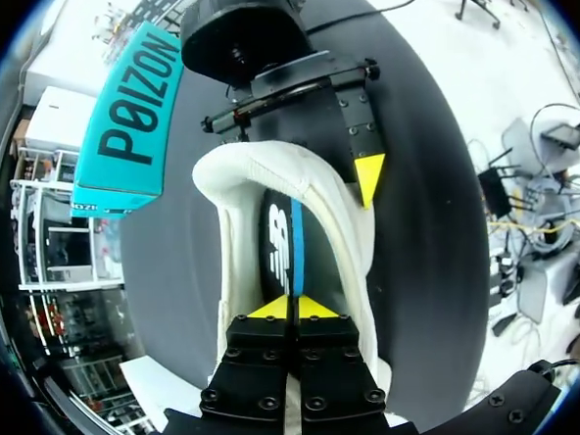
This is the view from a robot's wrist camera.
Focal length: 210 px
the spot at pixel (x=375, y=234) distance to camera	6.1 inches
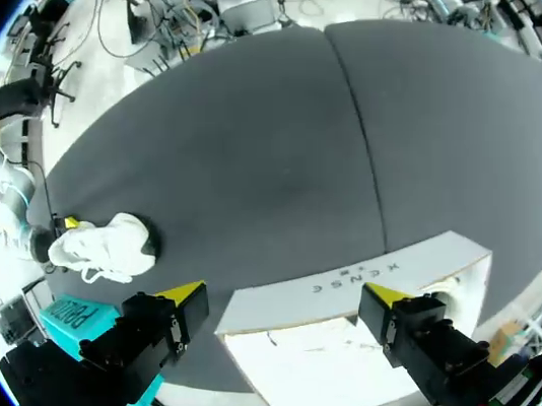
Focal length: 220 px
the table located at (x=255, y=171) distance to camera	11.3 inches
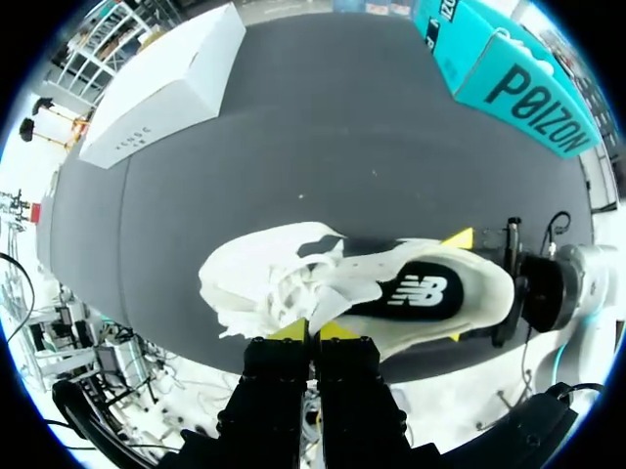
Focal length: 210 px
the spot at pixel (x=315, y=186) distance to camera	9.0 inches
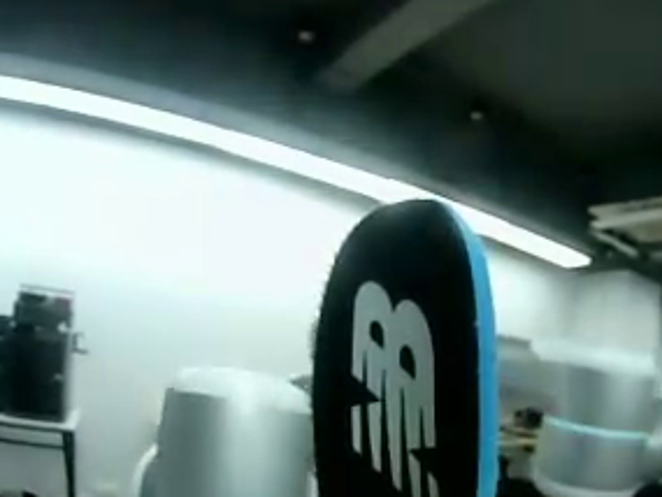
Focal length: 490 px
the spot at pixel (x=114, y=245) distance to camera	117.1 inches
